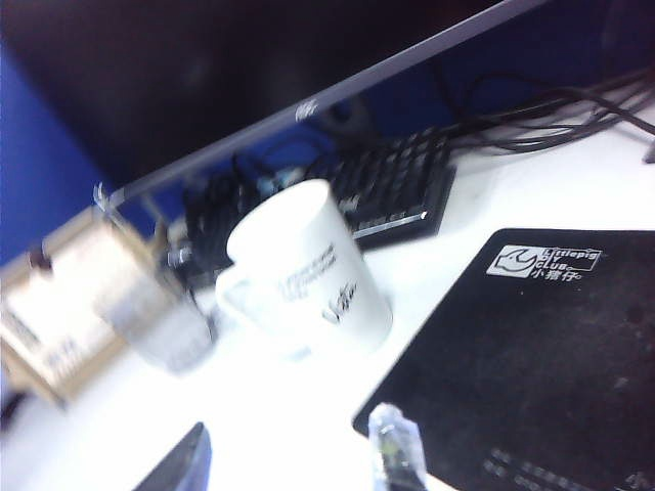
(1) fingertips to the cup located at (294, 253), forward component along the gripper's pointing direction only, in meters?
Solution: 0.191 m
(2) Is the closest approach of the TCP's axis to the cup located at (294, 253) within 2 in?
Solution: no
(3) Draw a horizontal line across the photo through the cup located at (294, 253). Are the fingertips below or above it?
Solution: below
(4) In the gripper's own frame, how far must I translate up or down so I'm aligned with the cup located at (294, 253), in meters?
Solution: down by 0.081 m
